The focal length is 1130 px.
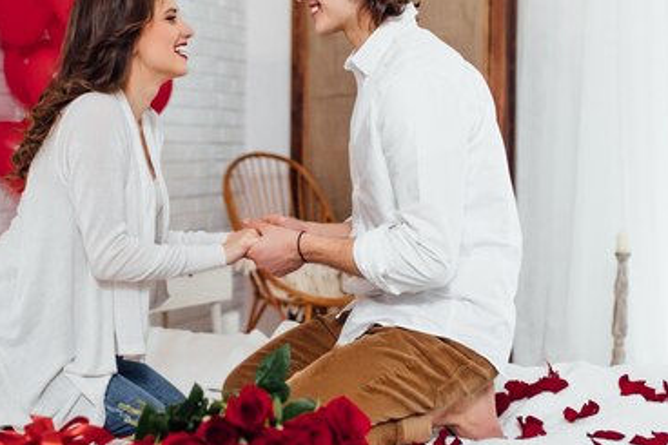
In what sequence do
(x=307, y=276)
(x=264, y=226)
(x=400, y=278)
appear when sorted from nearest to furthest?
(x=400, y=278) → (x=264, y=226) → (x=307, y=276)

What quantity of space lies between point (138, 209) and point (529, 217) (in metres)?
2.55

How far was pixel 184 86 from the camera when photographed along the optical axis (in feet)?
14.7

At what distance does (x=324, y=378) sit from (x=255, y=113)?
123 inches

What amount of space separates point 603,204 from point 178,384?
91.2 inches

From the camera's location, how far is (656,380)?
8.27 feet

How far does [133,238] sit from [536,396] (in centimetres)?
87

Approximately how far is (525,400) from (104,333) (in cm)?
86

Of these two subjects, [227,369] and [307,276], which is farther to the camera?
[307,276]

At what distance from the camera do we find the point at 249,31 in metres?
5.00

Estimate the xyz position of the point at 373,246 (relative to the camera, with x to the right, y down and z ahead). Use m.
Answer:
(0.07, 0.04, 2.00)

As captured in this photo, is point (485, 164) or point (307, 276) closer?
point (485, 164)

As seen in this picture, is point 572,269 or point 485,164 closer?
point 485,164

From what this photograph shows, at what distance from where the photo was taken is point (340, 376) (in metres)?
1.97

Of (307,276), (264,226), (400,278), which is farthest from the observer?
(307,276)

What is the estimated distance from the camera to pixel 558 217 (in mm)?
4447

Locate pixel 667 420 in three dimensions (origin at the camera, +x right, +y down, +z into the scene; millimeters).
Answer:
(620, 369, 2171)

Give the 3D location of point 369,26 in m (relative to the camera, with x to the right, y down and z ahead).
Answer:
(0.07, -0.39, 2.25)

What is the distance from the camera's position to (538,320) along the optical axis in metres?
4.48

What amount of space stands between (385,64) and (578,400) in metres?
0.79

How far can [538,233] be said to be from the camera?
448 cm

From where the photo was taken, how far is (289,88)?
492 centimetres

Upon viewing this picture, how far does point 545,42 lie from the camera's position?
14.5 ft
